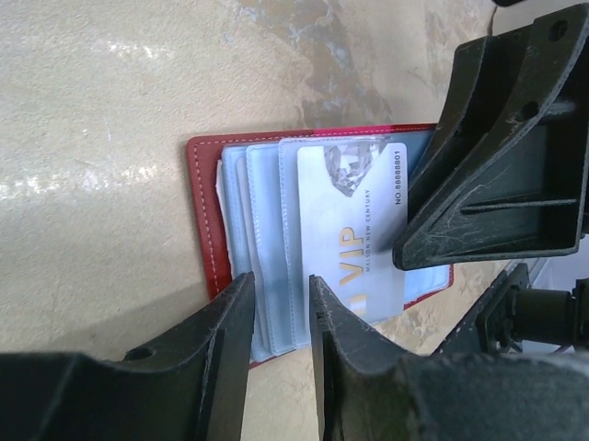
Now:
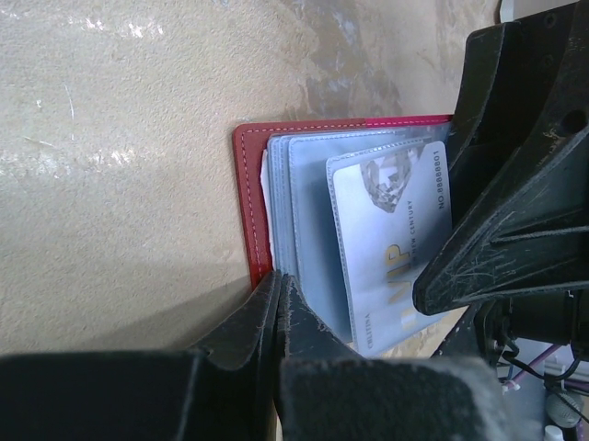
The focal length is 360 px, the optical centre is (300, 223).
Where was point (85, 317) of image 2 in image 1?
[118, 301]
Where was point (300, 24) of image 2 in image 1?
[295, 54]
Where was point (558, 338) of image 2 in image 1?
[560, 339]
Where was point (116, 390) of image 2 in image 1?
on the gripper
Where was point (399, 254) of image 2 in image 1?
moved
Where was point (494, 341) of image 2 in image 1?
[497, 342]
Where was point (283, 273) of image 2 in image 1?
moved
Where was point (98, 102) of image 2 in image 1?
[128, 129]
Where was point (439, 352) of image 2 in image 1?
[439, 350]
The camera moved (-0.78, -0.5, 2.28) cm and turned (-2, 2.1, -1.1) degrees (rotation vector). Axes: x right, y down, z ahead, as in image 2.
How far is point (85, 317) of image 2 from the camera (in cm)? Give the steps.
In image 1: (118, 301)
Lens distortion: small
Without the rotation = (118, 301) rotated by (2, -2.1, 1.1) degrees = (101, 286)
Shift in y = 286 - 317 = -31 px
Pixels from centre = 286 - 223 = 63 px
Depth = (focal length * move down - pixels from centre * move ahead) / shift = (360 * (-0.5) - 63 * 2.28) / (-31) = (-180 - 143.64) / (-31) = -323.64 / (-31) = 10.4 cm
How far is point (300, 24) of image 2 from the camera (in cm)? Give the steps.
In image 1: (295, 54)
Lens distortion: small
Without the rotation = (295, 54) rotated by (2, -2.1, 1.1) degrees = (285, 38)
Shift in x = 285 - 300 = -15 px
Pixels from centre = 285 - 300 = -15 px
Depth = (focal length * move right - pixels from centre * move ahead) / shift = (360 * (-0.78) - (-15) * 2.28) / (-15) = (-280.8 - (-34.2)) / (-15) = -246.6 / (-15) = 16.4 cm
